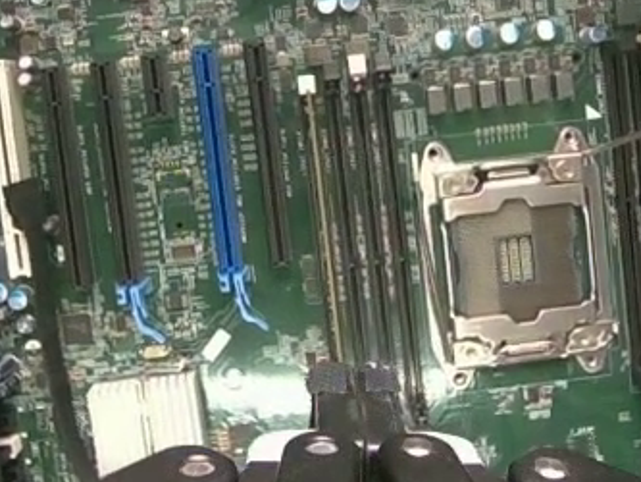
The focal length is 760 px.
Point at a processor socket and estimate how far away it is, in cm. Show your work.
Position in the image: (520, 294)
Endpoints: (507, 158), (527, 362)
Apparent span = sqrt((527 - 507)**2 + (362 - 158)**2) = 205 px
Real span ~ 8.5 cm
Depth = focal length * real span / apparent span = 760 * 8.5 / 205 = 31.5 cm
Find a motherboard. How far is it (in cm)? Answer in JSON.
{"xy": [426, 151], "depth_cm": 31.2}
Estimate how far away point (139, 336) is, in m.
0.316
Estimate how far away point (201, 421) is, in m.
0.310
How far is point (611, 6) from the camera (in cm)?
31.2
